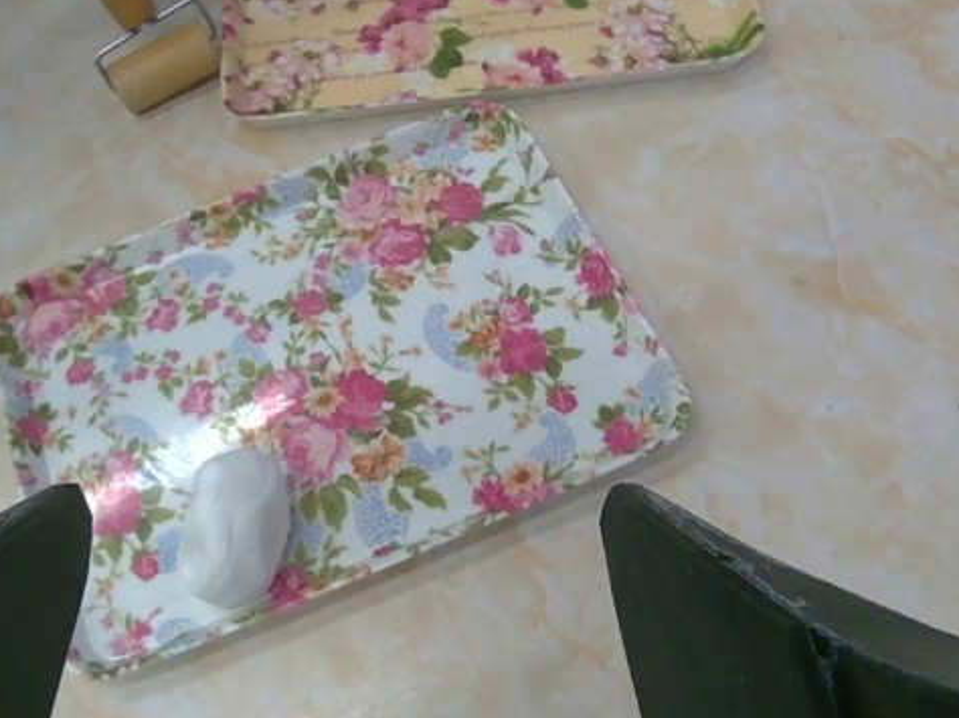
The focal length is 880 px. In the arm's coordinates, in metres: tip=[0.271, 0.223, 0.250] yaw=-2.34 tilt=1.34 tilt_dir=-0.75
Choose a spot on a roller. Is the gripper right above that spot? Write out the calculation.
Roller: at (168, 65)
Spot straight below the gripper: (413, 695)
Offset right in the picture ≈ -0.130 m
Offset up in the picture ≈ 0.339 m
Picture right, in the arm's axes = (cos(yaw), sin(yaw)) = (cos(-2.34), sin(-2.34)) = (-0.696, -0.718)
Picture up, in the arm's axes = (-sin(yaw), cos(yaw)) = (0.718, -0.696)
Move = offset right × picture right + offset up × picture up = -0.130 × (-0.696, -0.718) + 0.339 × (0.718, -0.696) = (0.334, -0.143) m
Goal = tip + move = (0.271, 0.223) + (0.334, -0.143) = (0.605, 0.080) m
Distance to move = √(0.334² + (-0.143)²) = 0.363 m
Lined up (within 0.02 m)? 0.363 ≥ 0.02, so no
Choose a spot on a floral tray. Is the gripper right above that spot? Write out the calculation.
Floral tray: at (371, 320)
Spot straight below the gripper: (413, 695)
Offset right in the picture ≈ -0.016 m
Offset up in the picture ≈ 0.175 m
Picture right, in the arm's axes = (cos(yaw), sin(yaw)) = (cos(-2.34), sin(-2.34)) = (-0.696, -0.718)
Picture up, in the arm's axes = (-sin(yaw), cos(yaw)) = (0.718, -0.696)
Move = offset right × picture right + offset up × picture up = -0.016 × (-0.696, -0.718) + 0.175 × (0.718, -0.696) = (0.137, -0.110) m
Goal = tip + move = (0.271, 0.223) + (0.137, -0.110) = (0.408, 0.113) m
Distance to move = √(0.137² + (-0.110)²) = 0.176 m
Lined up (within 0.02 m)? 0.176 ≥ 0.02, so no
